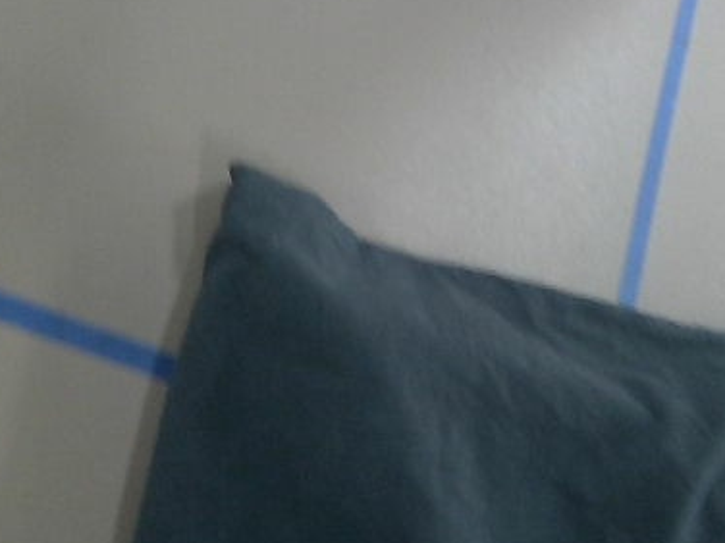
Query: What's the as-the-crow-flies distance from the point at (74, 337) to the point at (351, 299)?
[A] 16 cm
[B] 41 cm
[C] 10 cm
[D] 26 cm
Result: C
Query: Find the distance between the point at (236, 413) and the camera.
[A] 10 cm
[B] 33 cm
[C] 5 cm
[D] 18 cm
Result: B
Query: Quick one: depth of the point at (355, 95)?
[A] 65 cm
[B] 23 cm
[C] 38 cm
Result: C
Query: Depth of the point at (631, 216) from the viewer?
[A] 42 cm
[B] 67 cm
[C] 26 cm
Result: A
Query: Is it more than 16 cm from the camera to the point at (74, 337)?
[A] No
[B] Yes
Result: B
